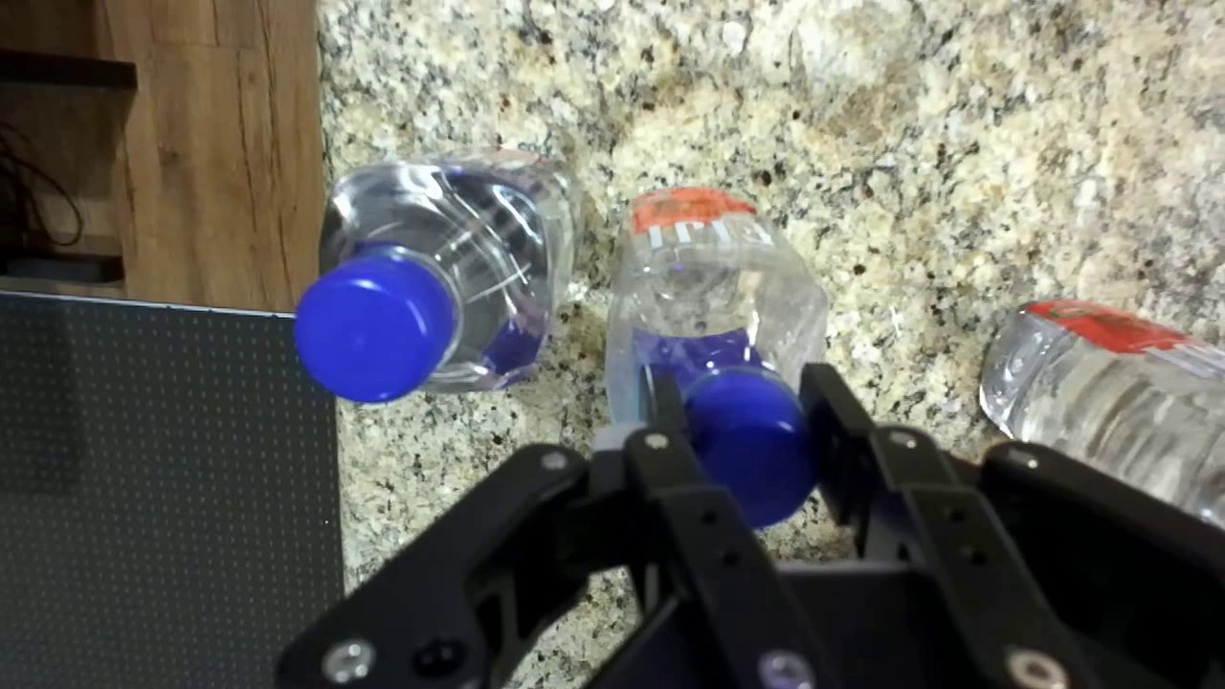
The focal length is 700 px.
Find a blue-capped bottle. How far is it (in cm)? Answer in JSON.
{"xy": [432, 300], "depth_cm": 15.0}
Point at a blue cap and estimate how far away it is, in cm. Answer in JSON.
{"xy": [376, 309], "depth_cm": 14.2}
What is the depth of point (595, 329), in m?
0.330
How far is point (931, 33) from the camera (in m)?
0.286
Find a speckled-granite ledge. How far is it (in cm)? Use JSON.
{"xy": [971, 144], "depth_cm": 29.9}
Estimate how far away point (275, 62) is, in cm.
111.7
